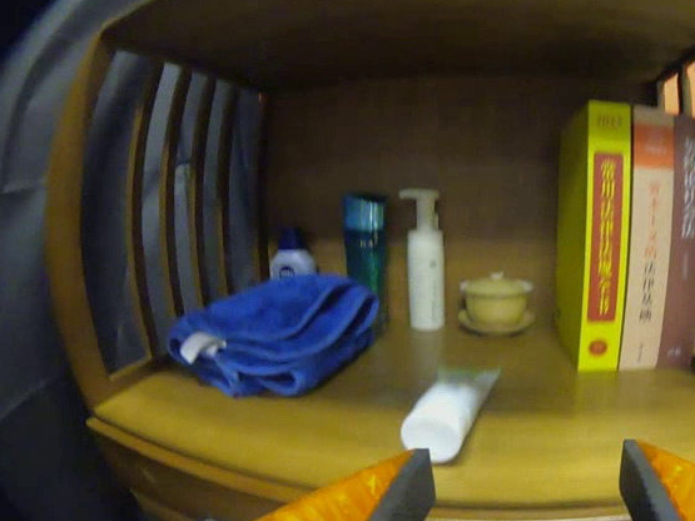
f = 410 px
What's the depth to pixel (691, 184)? 25.9 centimeters
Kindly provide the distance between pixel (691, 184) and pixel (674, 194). 2.2 centimeters
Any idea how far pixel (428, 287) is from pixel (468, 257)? 7.2 centimeters
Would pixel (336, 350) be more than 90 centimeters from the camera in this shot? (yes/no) no
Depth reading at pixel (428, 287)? 50.4 centimeters
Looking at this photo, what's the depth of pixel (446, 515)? 16.8 centimeters
